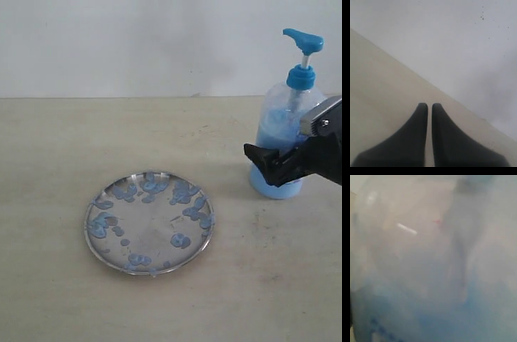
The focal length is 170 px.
### From the camera's point of view, which is nearer: pixel 492,306 or pixel 500,325? Tell me briefly.
Going with pixel 500,325.

### Between pixel 350,221 and pixel 487,317, which is at greater depth? Answer in a sentence.
It's pixel 350,221.

### Could you estimate how far pixel 482,318 is from the camera (metres)? Roughly is fine. Tell me briefly.
Somewhere near 0.08 meters.

### Measure how far pixel 350,221 and pixel 482,318 are from each other. In metres, please. Roughly is fine. Tell me briefly.
Estimated: 0.42 meters.

